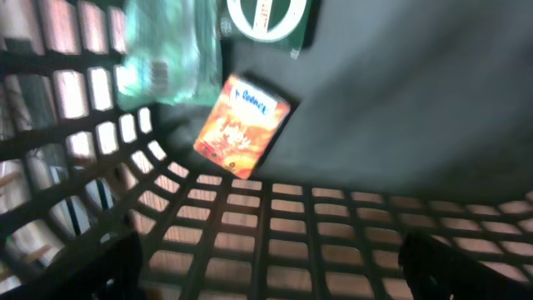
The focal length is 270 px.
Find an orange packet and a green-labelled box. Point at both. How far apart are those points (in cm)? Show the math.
Orange packet: at (242, 126), depth ≈ 21.6 cm
Green-labelled box: at (269, 17), depth ≈ 19.2 cm
Difference across the image ≈ 7.8 cm
Depth difference = 21.6 - 19.2 = 2.4 cm
Total distance = sqrt(difference across the image^2 + depth difference^2) = sqrt(7.8^2 + 2.4^2) = 8.2 cm
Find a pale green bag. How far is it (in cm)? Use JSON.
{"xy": [167, 57], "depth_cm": 18.6}
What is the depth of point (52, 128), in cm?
14.0
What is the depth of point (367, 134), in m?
0.236
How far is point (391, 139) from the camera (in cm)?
23.6
